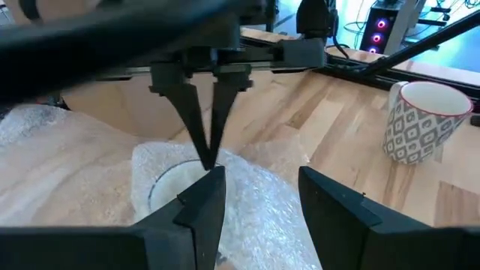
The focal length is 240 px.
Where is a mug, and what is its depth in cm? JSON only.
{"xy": [430, 107], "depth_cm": 31.5}
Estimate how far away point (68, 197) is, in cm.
36.1
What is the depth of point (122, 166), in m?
0.40
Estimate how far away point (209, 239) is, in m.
0.07
